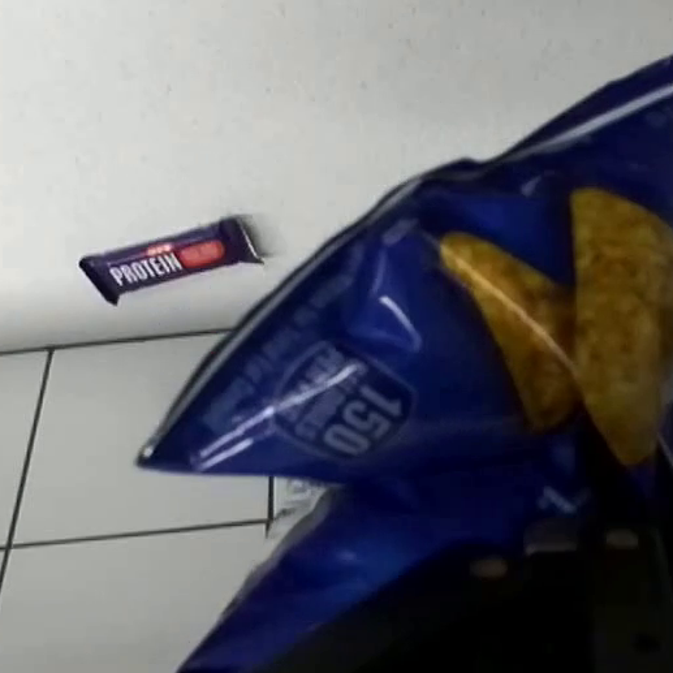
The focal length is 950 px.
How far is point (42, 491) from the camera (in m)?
0.770
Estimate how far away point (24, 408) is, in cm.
82.4
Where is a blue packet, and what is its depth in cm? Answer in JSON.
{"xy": [483, 323], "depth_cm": 14.6}
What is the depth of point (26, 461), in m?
0.789
